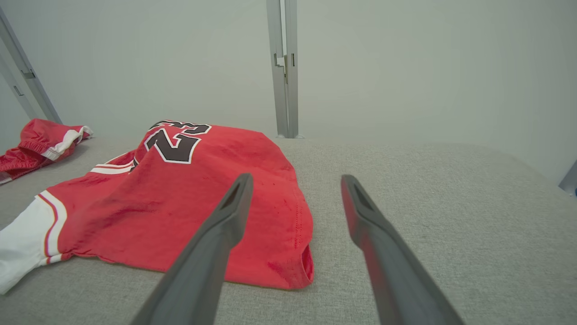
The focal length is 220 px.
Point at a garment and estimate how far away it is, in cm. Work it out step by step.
Position in the image: (123, 215)
Edges: (155, 124), (156, 270)
Apparent size = √((156 − 155)² + (270 − 124)²) = 146 px
Physical size ≈ 16.9 cm
Distance = focal length × physical size / apparent size = 220 × 16.9 / 146 = 25.5 cm
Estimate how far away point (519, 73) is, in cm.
58.9
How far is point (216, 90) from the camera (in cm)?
74.4
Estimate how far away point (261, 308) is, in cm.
18.8
